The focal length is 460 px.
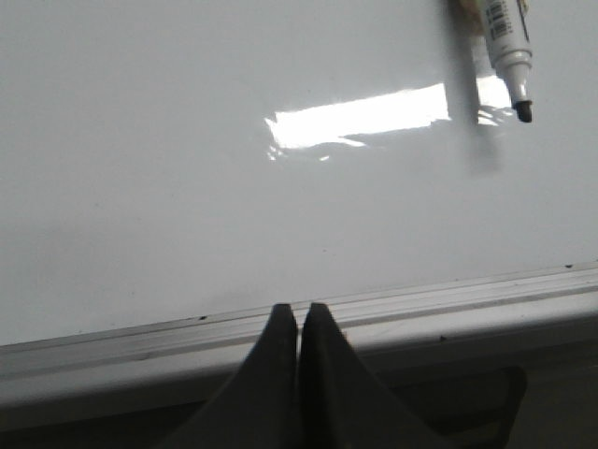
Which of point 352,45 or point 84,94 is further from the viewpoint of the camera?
point 352,45

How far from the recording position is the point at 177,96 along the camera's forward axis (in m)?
0.21

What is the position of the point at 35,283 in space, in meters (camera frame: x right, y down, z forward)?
(-0.105, 0.031, 0.186)

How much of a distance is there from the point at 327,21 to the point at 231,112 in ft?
0.22

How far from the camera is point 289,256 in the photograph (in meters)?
0.20

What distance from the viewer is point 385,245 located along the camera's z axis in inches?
8.21

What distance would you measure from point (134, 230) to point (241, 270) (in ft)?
0.16

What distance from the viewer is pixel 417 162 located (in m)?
0.22

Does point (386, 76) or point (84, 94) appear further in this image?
point (386, 76)

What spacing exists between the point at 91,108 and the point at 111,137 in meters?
0.02

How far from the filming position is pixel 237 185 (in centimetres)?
20.6

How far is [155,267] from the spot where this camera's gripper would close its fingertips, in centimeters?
9.8

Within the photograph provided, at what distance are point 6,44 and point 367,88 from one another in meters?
0.16

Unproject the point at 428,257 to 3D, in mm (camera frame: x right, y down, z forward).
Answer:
(58, 23, 209)

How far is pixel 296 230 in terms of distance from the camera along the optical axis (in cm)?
20.5

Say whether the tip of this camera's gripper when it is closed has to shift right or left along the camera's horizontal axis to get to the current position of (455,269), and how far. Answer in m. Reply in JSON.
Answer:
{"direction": "right", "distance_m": 0.071}

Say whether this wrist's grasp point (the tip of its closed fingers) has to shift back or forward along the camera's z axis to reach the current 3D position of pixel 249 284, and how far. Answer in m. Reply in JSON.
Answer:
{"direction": "forward", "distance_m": 0.079}

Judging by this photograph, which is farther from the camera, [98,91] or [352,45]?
[352,45]

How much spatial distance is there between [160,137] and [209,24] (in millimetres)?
59

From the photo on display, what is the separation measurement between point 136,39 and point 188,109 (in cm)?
4.0

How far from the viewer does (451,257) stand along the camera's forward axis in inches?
8.25

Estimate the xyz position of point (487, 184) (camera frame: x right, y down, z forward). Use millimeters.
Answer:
(90, -10, 222)

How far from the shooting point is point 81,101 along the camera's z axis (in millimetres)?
203

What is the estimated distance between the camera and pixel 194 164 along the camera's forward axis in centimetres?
20.5

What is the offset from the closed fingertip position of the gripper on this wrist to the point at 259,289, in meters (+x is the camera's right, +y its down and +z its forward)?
(-0.017, 0.002, 0.079)
